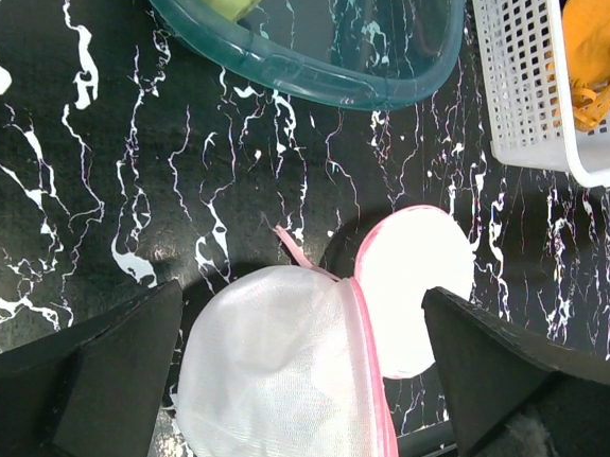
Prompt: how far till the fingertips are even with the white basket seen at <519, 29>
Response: 32.4 centimeters

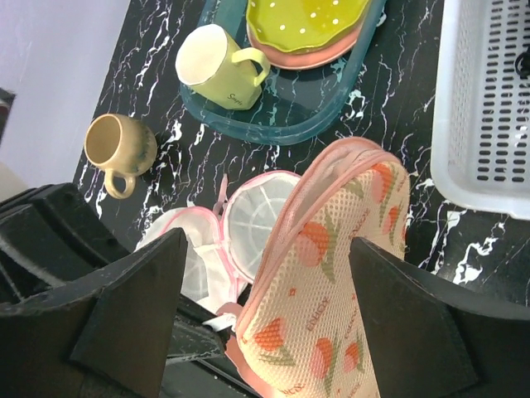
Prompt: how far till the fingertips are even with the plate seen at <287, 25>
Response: 41.9 centimeters

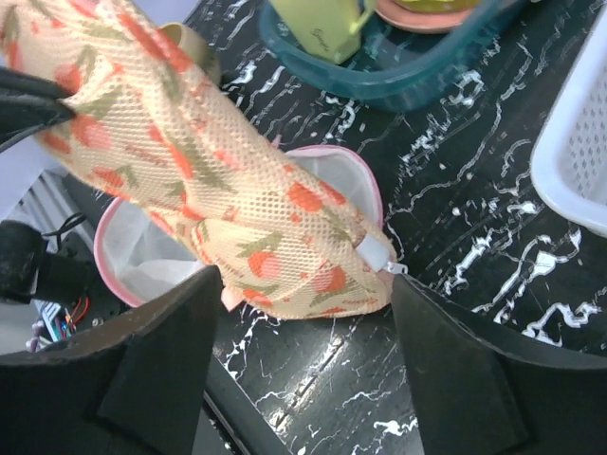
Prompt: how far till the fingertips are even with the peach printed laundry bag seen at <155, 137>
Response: 7.5 centimeters

